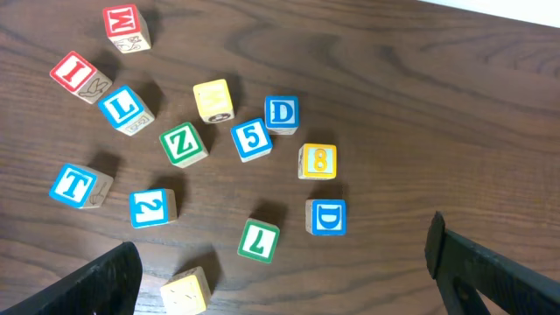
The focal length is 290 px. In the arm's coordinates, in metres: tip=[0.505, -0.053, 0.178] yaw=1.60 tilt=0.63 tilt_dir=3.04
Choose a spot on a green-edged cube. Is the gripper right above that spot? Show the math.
Green-edged cube: pixel (261, 233)
Where the gripper would land: (260, 230)
Gap right in the image ~ 0.001 m
Gap up in the image ~ -0.002 m
Image right, in the arm's axes = (cos(yaw), sin(yaw)) = (cos(1.60), sin(1.60)) = (-0.029, 1.000)
Image up, in the arm's axes = (-sin(yaw), cos(yaw)) = (-1.000, -0.029)
Move = gap right * image right + gap up * image up = 0.001 * (-0.029, 1.000) + (-0.002) * (-1.000, -0.029) = (0.002, 0.001) m
New position = tip + move = (0.505, -0.053) + (0.002, 0.001) = (0.507, -0.052) m
Distance to move = sqrt(0.002**2 + 0.001**2) = 0.002 m
Lined up (within 0.02 m)? 0.002 < 0.02, so yes
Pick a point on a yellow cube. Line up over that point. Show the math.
Yellow cube: pixel (214, 105)
Where the gripper would land: (260, 230)
Gap right in the image ~ -0.044 m
Gap up in the image ~ 0.111 m
Image right, in the arm's axes = (cos(yaw), sin(yaw)) = (cos(1.60), sin(1.60)) = (-0.029, 1.000)
Image up, in the arm's axes = (-sin(yaw), cos(yaw)) = (-1.000, -0.029)
Move = gap right * image right + gap up * image up = -0.044 * (-0.029, 1.000) + 0.111 * (-1.000, -0.029) = (-0.110, -0.047) m
New position = tip + move = (0.505, -0.053) + (-0.110, -0.047) = (0.395, -0.100) m
Distance to move = sqrt((-0.110)**2 + (-0.047)**2) = 0.120 m
Lined up before the move (within 0.02 m)? 0.120 >= 0.02, so no
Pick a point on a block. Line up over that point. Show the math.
Block: pixel (74, 73)
Where the gripper would land: (260, 230)
Gap right in the image ~ -0.167 m
Gap up in the image ~ 0.134 m
Image right, in the arm's axes = (cos(yaw), sin(yaw)) = (cos(1.60), sin(1.60)) = (-0.029, 1.000)
Image up, in the arm's axes = (-sin(yaw), cos(yaw)) = (-1.000, -0.029)
Move = gap right * image right + gap up * image up = -0.167 * (-0.029, 1.000) + 0.134 * (-1.000, -0.029) = (-0.129, -0.171) m
New position = tip + move = (0.505, -0.053) + (-0.129, -0.171) = (0.376, -0.224) m
Distance to move = sqrt((-0.129)**2 + (-0.171)**2) = 0.214 m
Lined up before the move (within 0.02 m)? 0.214 >= 0.02, so no
